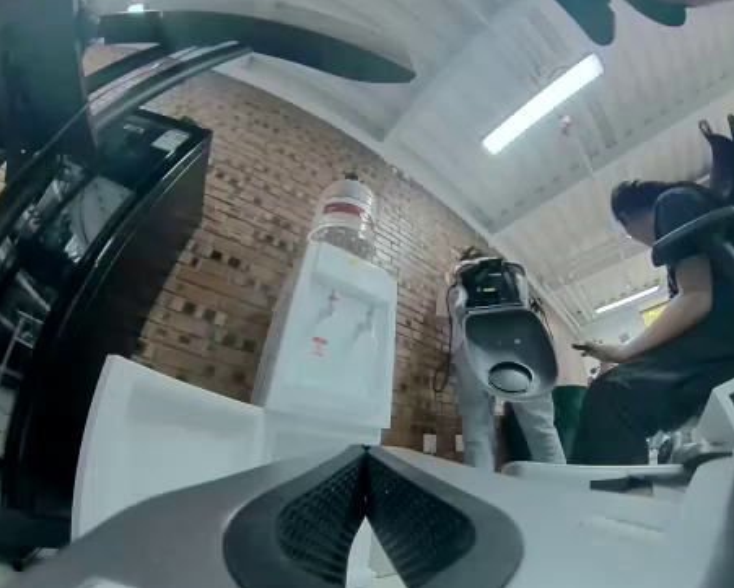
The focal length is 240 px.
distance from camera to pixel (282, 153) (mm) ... 1318
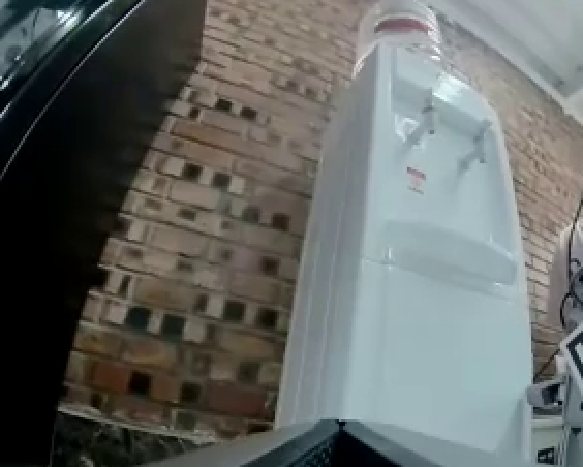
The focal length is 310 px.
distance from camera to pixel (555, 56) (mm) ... 1953
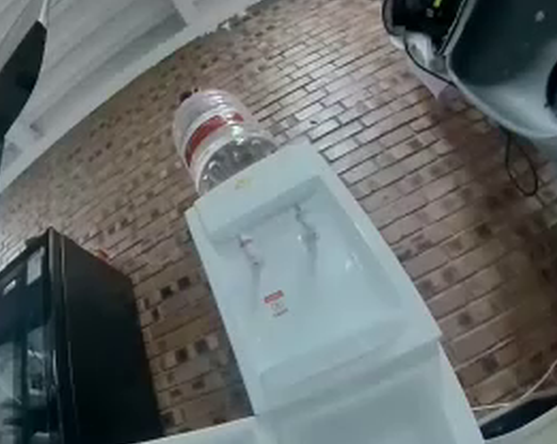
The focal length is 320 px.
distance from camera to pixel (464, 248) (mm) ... 902
